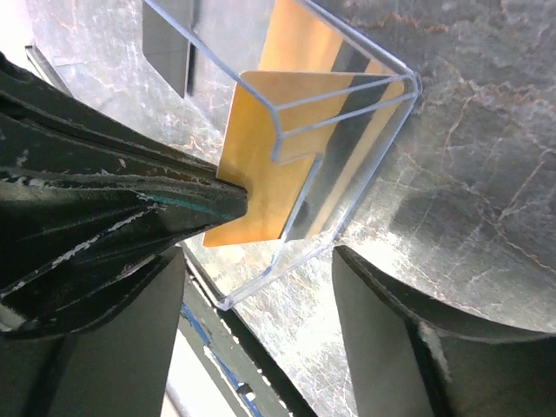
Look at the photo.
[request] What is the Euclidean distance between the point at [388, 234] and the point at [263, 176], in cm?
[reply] 5.8
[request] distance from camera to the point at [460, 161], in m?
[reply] 0.121
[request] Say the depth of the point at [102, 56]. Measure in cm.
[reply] 33.5
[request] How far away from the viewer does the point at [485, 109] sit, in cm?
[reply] 11.0
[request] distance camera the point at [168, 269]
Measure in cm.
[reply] 11.9
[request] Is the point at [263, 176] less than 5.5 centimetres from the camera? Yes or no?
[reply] no
